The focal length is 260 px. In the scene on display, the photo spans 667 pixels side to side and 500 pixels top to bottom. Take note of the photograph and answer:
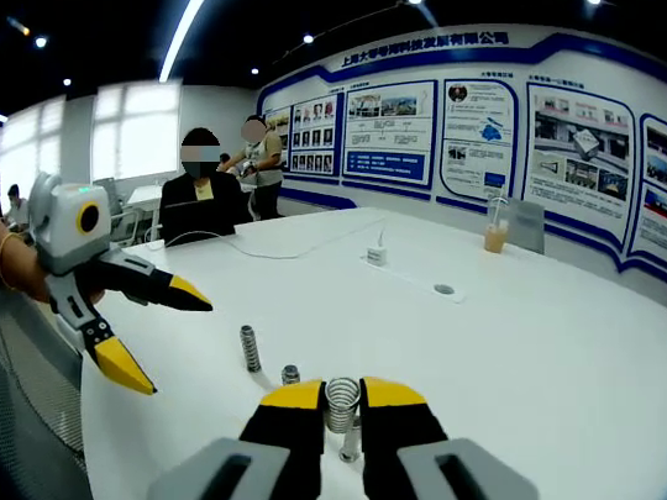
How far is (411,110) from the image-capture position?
215.1 centimetres

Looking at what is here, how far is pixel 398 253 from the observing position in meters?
0.659

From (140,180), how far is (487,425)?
16.445 ft

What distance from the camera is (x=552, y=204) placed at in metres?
1.412

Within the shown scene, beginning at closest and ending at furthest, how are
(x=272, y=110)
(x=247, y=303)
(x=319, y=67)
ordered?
(x=247, y=303) → (x=319, y=67) → (x=272, y=110)

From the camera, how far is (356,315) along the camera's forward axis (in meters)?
0.382

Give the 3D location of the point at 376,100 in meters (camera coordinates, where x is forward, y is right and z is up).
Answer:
(2.423, 0.438, 1.601)

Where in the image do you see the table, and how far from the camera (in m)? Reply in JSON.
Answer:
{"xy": [536, 346], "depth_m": 0.286}

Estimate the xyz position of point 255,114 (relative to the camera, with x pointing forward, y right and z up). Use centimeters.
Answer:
(445.2, -155.7, 267.1)

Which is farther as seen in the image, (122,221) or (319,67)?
(319,67)

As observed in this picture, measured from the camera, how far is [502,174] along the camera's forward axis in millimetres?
1692

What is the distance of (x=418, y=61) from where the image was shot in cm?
192.3

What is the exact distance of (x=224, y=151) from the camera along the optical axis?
14.150ft

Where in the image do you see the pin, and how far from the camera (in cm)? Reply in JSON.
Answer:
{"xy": [350, 448], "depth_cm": 15.6}

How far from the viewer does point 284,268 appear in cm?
53.7

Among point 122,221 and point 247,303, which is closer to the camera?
point 247,303

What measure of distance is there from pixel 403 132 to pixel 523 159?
1.183m

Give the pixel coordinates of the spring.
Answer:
(342, 403)

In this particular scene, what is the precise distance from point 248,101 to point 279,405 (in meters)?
5.414

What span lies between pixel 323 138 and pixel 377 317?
320.4 cm
